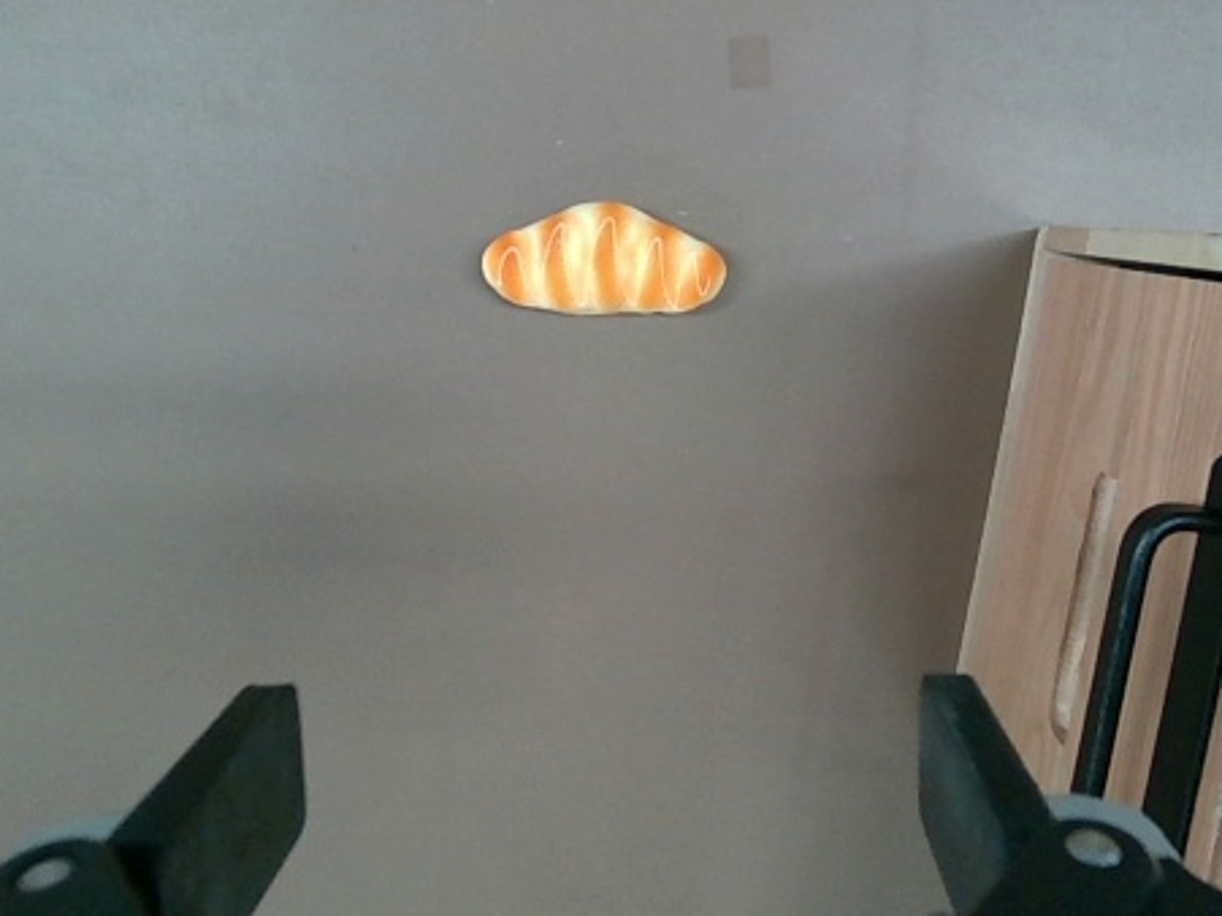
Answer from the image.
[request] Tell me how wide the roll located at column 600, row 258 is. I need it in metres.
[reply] 0.063 metres
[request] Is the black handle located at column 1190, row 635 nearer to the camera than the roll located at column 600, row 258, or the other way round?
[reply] the black handle
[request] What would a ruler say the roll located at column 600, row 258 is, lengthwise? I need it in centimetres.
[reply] 13.4 centimetres
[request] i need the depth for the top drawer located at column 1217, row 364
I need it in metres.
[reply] 0.379 metres
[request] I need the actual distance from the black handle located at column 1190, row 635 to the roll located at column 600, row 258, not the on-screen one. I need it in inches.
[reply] 13.3 inches
